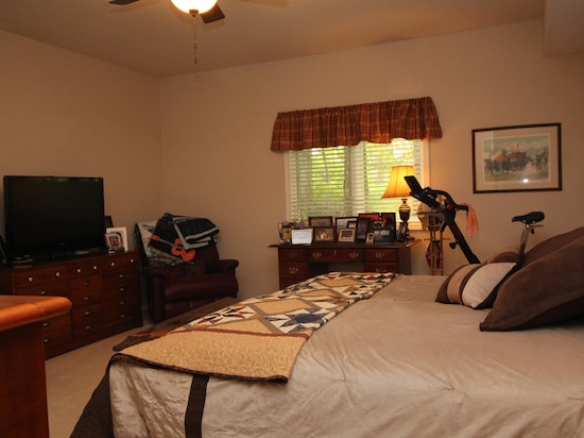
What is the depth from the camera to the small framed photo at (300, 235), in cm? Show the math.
Edges: (291, 236), (313, 236)
Real span across the view ~ 22.5 cm
Span in the image = 313 - 291 = 22 px
Focal length ~ 470 px
Distance = focal length * real span / span in the image = 470 * 22.5 / 22 = 480.7 cm
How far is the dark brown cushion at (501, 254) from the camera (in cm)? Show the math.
Edges: (487, 258), (518, 257)
Real span across the view ~ 15.9 cm
Span in the image = sqrt((518 - 487)**2 + (258 - 257)**2) = 31 px
Distance = focal length * real span / span in the image = 470 * 15.9 / 31 = 241.1 cm
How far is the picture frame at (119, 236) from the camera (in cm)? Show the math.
Edges: (116, 227), (116, 250)
Real span across the view ~ 24.3 cm
Span in the image = 250 - 227 = 23 px
Distance = focal length * real span / span in the image = 470 * 24.3 / 23 = 496.6 cm
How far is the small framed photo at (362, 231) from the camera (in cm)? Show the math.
Edges: (364, 217), (362, 241)
Real span across the view ~ 24.4 cm
Span in the image = sqrt((364 - 362)**2 + (241 - 217)**2) = 24 px
Distance = focal length * real span / span in the image = 470 * 24.4 / 24 = 477.8 cm
